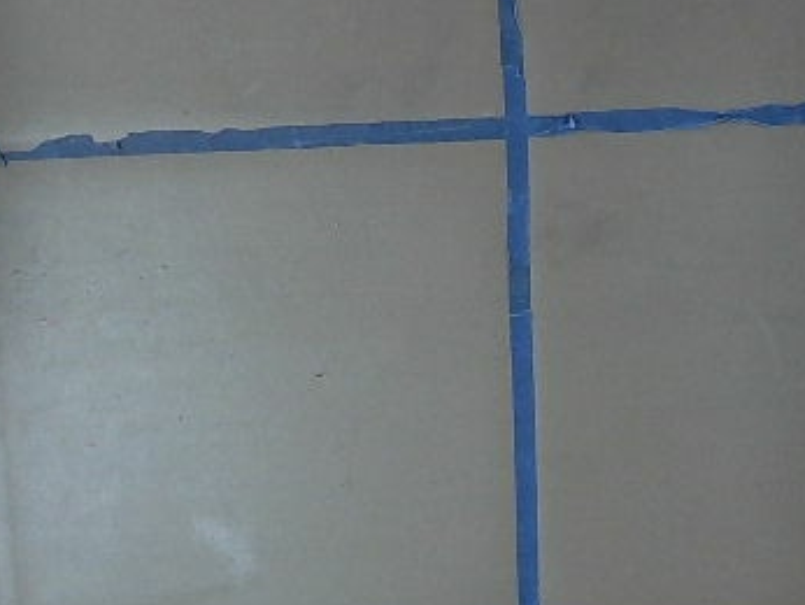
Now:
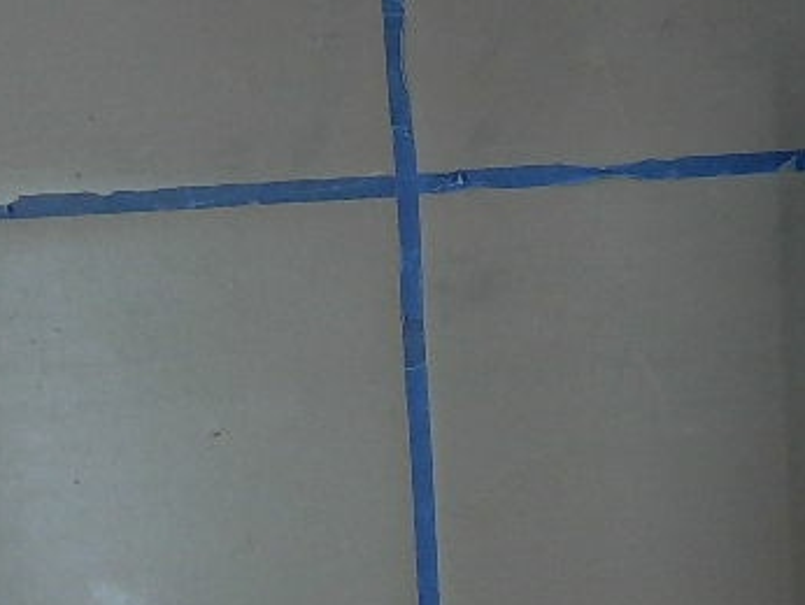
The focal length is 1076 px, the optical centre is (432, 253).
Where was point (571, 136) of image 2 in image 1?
[689, 78]
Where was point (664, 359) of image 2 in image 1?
[779, 313]
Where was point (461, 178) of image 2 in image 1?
[573, 120]
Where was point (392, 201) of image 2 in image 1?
[500, 143]
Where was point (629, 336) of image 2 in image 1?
[743, 288]
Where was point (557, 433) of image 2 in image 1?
[664, 386]
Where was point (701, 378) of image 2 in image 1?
out of view
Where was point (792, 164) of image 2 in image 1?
out of view
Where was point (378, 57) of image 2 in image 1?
out of view
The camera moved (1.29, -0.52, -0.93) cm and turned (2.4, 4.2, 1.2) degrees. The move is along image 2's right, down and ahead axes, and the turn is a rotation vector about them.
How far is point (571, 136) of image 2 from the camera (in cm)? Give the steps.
Match in image 1: (689, 78)
Lens distortion: small
With the camera's turn undone = (689, 78) rotated by (-2.4, -4.2, -1.2) degrees = (602, 122)
Shift in x = 602 - 571 = 31 px
Pixels from centre = 602 - 432 = 170 px
Depth = (focal length × move right - pixels from centre × move ahead) / shift = (1076 × 1.29 - 170 × (-0.93)) / 31 = (1388.04 - (-158.1)) / 31 = 1546.14 / 31 = 49.9 cm
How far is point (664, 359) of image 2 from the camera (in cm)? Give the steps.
Match in image 1: (779, 313)
Lens distortion: small
With the camera's turn undone = (779, 313) rotated by (-2.4, -4.2, -1.2) degrees = (696, 350)
Shift in x = 696 - 664 = 32 px
Pixels from centre = 696 - 432 = 264 px
Depth = (focal length × move right - pixels from centre × move ahead) / shift = (1076 × 1.29 - 264 × (-0.93)) / 32 = (1388.04 - (-245.52)) / 32 = 1633.56 / 32 = 51.0 cm
